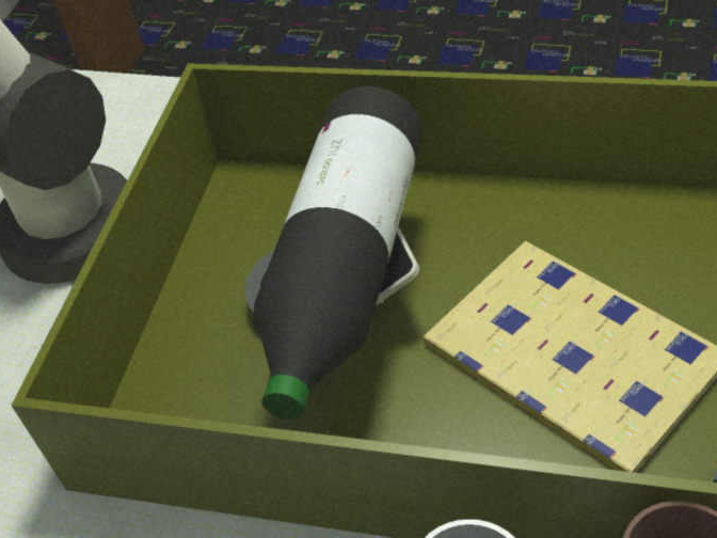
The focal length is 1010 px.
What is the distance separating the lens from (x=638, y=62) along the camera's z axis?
2.505 meters

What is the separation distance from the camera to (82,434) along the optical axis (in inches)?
28.69

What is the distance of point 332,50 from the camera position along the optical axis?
269.0 centimetres

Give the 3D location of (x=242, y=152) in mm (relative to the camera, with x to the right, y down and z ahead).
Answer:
(-119, -120, 1038)

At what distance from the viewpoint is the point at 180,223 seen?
0.969 meters

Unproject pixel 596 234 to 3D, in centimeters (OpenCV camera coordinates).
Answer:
(21.7, -3.2, 92.1)

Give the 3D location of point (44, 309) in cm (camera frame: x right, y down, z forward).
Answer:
(-29.5, 3.8, 94.3)

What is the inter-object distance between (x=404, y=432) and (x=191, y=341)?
216mm

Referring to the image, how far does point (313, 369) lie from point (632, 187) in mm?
410

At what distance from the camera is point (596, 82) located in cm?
88.2

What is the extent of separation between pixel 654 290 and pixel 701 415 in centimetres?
12.9

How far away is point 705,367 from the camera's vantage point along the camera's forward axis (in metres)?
0.796

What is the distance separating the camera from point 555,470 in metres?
0.633

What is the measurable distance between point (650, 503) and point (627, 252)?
0.318m

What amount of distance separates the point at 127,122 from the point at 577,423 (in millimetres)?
615

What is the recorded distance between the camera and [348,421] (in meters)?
0.816

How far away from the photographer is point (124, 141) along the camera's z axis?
1097 millimetres

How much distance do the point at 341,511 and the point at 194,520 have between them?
123 millimetres
